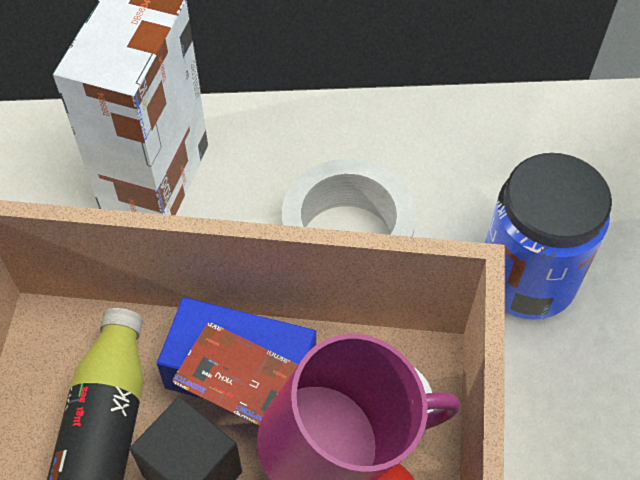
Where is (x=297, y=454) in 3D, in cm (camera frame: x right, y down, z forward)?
(-1.3, 12.4, 56.2)

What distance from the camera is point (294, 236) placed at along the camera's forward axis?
0.670 metres

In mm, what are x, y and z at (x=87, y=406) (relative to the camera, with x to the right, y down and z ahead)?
(-161, 116, 674)

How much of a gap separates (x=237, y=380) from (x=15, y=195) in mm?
286

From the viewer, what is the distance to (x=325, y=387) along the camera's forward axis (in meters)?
0.654

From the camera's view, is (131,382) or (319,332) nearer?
(131,382)

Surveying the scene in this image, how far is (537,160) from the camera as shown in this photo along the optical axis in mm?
701

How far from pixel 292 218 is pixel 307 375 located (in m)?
0.175

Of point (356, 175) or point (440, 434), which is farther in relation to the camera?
point (356, 175)

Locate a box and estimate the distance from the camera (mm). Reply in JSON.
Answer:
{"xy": [135, 104], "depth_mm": 668}

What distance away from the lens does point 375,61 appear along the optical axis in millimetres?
1319

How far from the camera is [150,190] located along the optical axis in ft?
2.496

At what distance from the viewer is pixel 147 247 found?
0.695 metres

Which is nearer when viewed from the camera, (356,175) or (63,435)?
(63,435)

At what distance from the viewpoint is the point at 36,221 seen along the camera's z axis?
680mm

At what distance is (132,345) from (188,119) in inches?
7.51

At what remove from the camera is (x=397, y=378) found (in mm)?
594

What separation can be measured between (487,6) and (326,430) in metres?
0.765

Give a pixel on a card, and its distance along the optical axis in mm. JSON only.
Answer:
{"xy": [233, 373], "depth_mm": 684}
